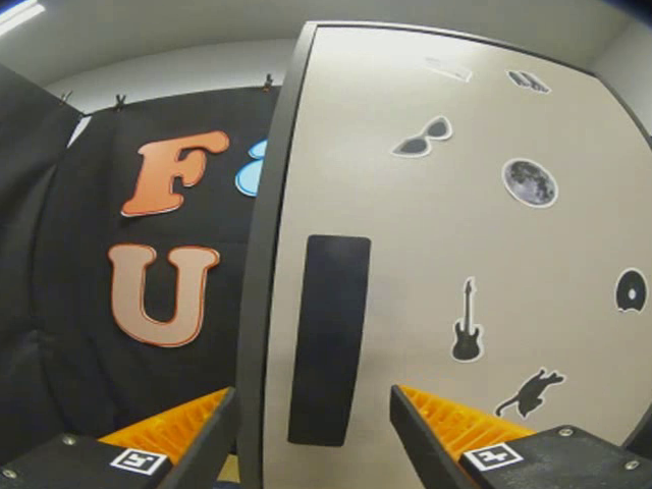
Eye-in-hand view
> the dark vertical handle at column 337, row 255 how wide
3.8 cm
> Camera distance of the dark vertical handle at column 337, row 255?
19.6 cm
